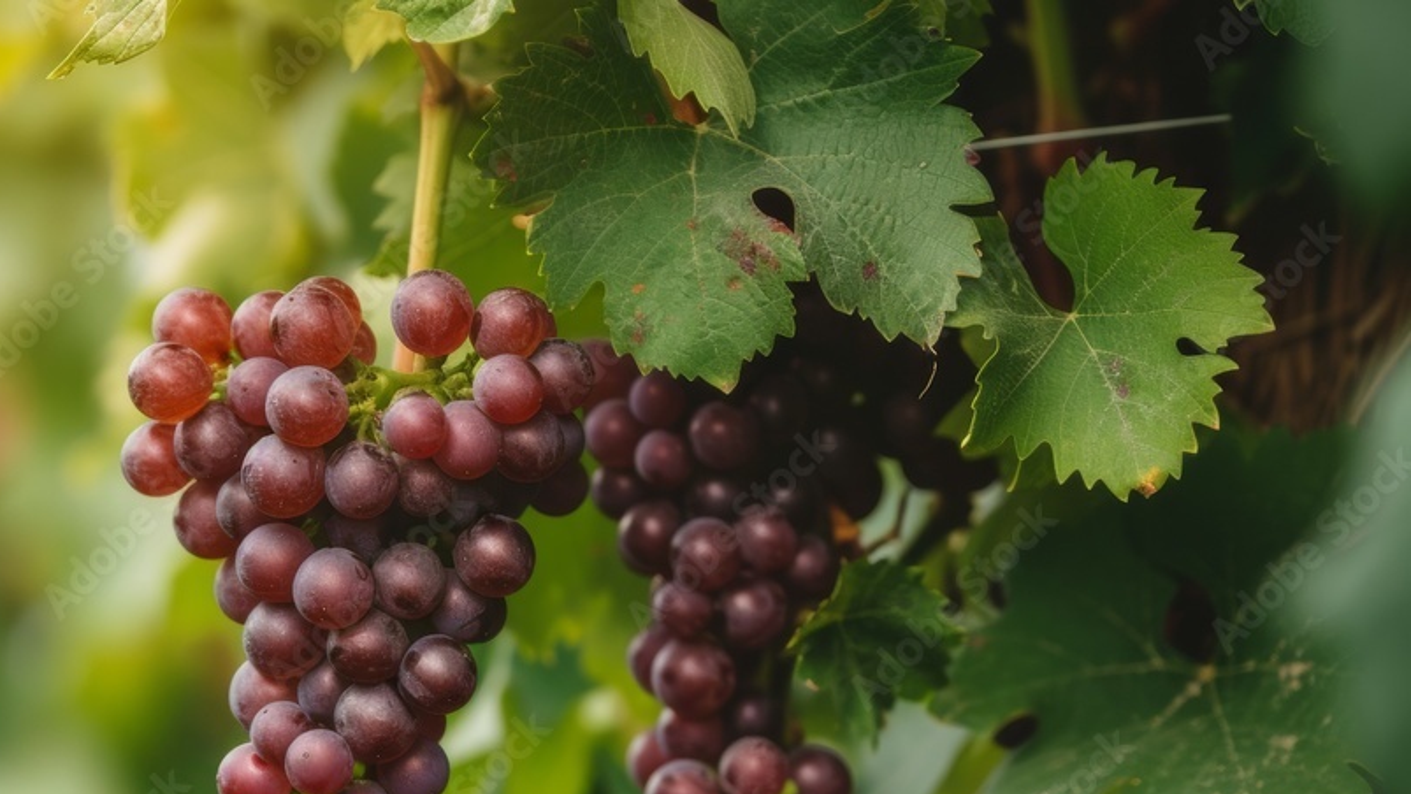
The real width of the grape stem at <431, 167> is roughly 0.3 in.
In the real world, the longest dimension of the grape stem at <431, 167> is about 3.1 in.
The grape stem at <431, 167> and the grape bunch at <352, 599> are 4.3 in apart.
From the viewpoint of this photo, the grape stem at <431, 167> is 21.7 in away.
The grape bunch at <352, 599> appears at a camera distance of 20.1 in.
